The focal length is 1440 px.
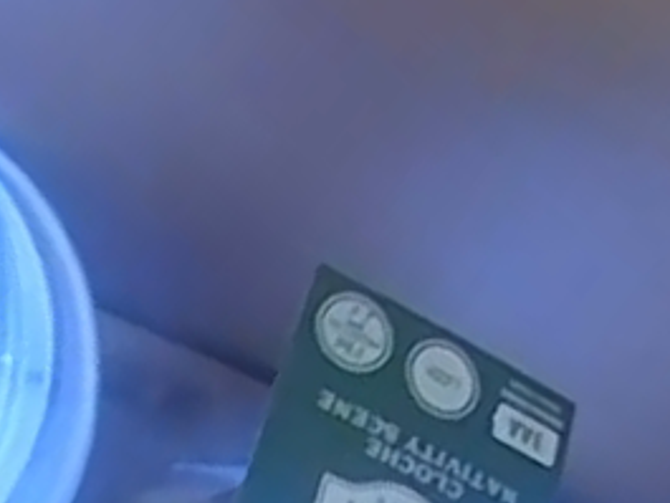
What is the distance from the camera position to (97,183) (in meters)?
0.396

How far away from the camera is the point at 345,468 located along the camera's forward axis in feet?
0.907

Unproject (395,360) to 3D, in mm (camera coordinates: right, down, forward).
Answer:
(12, 22, 291)

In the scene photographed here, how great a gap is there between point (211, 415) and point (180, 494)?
0.026 meters

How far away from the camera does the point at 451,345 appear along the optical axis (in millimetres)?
299

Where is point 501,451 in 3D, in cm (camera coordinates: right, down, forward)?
(3.4, 4.1, 29.6)

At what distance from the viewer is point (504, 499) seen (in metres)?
0.289

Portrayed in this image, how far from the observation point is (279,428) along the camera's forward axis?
0.274 m

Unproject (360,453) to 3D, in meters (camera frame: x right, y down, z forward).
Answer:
(0.005, 0.039, 0.279)

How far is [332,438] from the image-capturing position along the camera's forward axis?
27.7 cm

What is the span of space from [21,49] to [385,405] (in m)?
0.140

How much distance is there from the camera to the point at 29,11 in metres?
0.351

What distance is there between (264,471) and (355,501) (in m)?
0.019

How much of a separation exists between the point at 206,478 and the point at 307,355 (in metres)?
0.162

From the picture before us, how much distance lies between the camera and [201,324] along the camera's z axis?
1.423ft

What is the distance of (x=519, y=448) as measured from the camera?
29.8 centimetres
